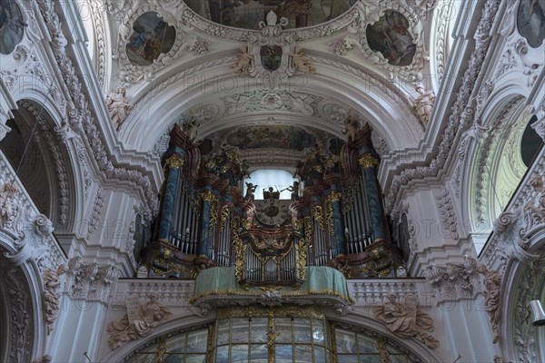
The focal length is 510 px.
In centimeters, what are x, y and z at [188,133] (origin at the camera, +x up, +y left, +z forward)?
(142, 251, 1532)

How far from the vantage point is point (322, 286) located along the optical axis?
9.75 metres

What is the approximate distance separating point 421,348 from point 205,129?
9.19 m

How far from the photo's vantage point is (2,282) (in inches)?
332

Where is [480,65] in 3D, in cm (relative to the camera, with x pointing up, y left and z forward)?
(210, -377, 931)

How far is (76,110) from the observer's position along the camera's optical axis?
10188 millimetres

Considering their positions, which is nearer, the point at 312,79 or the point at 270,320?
the point at 270,320

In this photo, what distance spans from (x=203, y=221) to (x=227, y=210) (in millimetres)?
1046

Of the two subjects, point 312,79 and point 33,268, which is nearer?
point 33,268

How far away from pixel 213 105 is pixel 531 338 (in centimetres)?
1006

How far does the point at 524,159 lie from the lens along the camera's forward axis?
10031mm

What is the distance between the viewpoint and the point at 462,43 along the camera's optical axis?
9570mm

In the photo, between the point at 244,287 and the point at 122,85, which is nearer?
the point at 244,287

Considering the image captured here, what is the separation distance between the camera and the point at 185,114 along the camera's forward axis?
48.9 feet

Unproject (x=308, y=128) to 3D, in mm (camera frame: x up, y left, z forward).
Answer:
(1729, -1167, 16703)

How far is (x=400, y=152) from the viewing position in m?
12.0

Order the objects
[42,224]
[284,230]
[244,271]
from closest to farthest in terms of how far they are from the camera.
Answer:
[42,224] → [244,271] → [284,230]

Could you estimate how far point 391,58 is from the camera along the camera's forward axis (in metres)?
13.4

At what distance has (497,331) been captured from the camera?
877 cm

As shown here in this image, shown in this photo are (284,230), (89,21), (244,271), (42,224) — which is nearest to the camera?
(42,224)

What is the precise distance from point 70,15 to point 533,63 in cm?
778

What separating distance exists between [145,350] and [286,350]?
8.84 feet

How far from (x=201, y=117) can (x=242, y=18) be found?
10.3 ft
